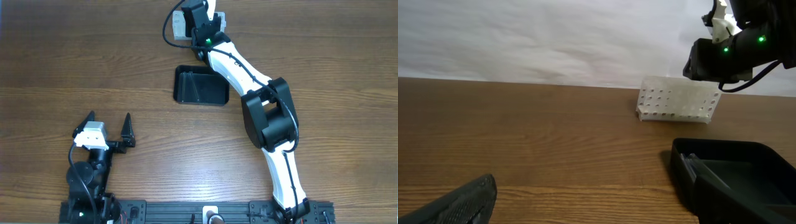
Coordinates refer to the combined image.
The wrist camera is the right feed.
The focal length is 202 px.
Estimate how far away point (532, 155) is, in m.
0.36
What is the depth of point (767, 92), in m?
0.69
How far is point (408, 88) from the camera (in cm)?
53.5
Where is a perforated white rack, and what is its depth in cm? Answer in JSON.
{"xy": [680, 102], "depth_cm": 47.1}
